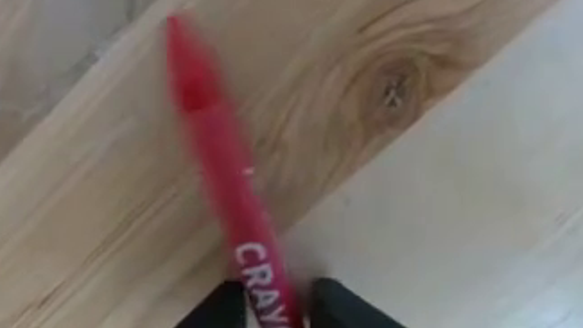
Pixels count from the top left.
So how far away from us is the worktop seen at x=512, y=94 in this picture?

From the lens, the worktop seen at x=512, y=94 is about 102 millimeters away.

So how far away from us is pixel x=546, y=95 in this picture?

From the lens, pixel x=546, y=95 is about 103 millimeters away.

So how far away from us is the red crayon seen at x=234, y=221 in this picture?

From the lens, the red crayon seen at x=234, y=221 is about 99 millimeters away.

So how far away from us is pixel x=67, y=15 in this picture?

From the lens, pixel x=67, y=15 is about 89 millimeters away.

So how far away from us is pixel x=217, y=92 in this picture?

From the lens, pixel x=217, y=92 is about 94 millimeters away.

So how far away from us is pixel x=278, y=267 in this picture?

From the lens, pixel x=278, y=267 is about 104 millimeters away.

